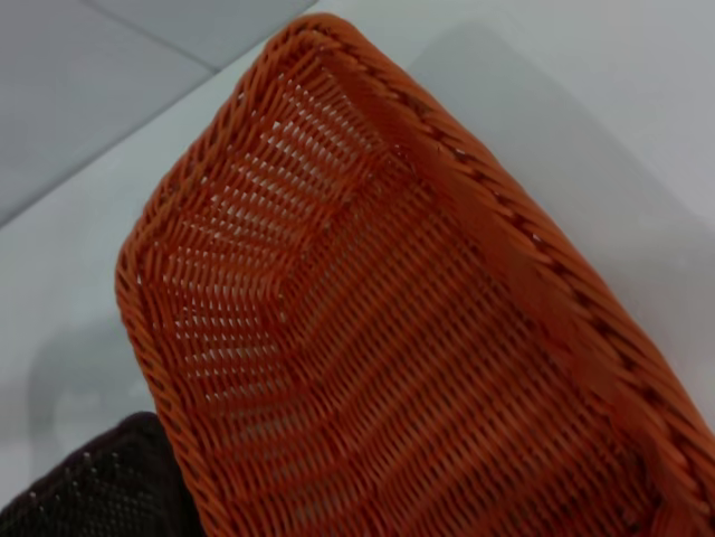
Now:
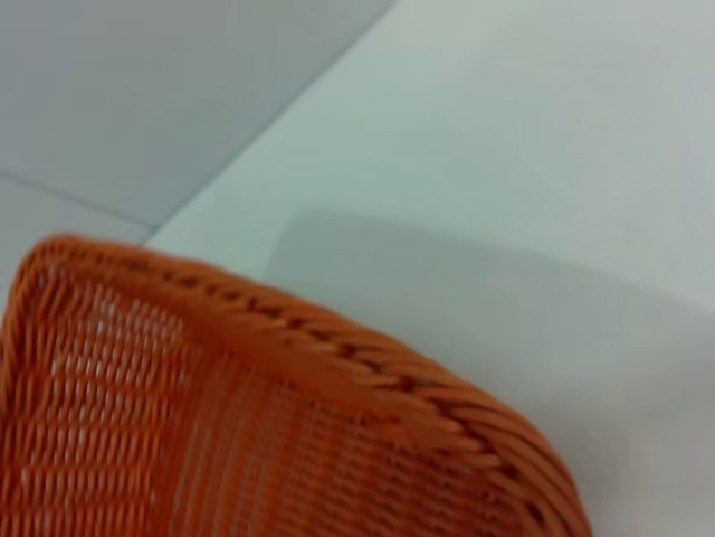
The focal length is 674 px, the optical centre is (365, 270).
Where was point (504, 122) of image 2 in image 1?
out of view
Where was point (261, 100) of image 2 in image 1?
out of view
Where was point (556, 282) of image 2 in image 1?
[646, 164]
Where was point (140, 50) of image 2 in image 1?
out of view
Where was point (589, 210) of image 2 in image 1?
[692, 96]
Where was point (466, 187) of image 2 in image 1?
[561, 55]
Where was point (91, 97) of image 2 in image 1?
out of view
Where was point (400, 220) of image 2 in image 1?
[483, 82]
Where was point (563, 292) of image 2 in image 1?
[652, 174]
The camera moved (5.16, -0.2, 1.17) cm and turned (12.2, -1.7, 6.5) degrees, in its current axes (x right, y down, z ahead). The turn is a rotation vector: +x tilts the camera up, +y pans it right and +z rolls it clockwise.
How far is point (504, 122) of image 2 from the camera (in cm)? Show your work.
Same point in image 1: out of view, so can't triangulate
Depth by eye ≈ 35.9 cm
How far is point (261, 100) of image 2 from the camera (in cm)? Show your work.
Same point in image 1: out of view, so can't triangulate
Depth by eye ≈ 50.7 cm
